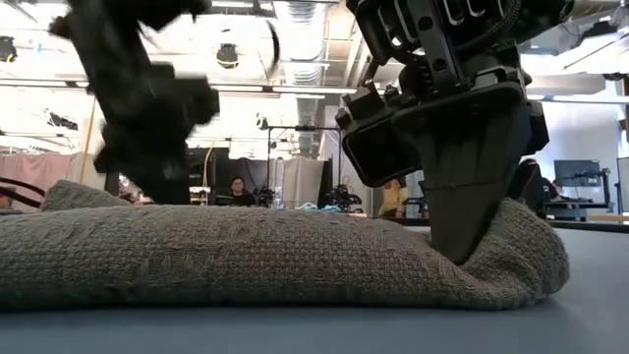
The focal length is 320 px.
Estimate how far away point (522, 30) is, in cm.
25.0
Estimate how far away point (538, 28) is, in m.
0.244
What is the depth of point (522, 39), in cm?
26.2
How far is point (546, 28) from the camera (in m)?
0.246
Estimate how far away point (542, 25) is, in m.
0.240
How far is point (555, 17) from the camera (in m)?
0.235
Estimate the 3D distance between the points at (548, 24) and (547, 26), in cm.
0.4
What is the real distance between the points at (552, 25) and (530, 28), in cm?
1.5
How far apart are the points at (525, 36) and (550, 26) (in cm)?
1.7
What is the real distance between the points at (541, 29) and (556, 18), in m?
0.013
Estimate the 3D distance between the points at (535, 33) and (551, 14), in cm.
2.1
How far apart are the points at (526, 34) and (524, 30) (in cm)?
0.6
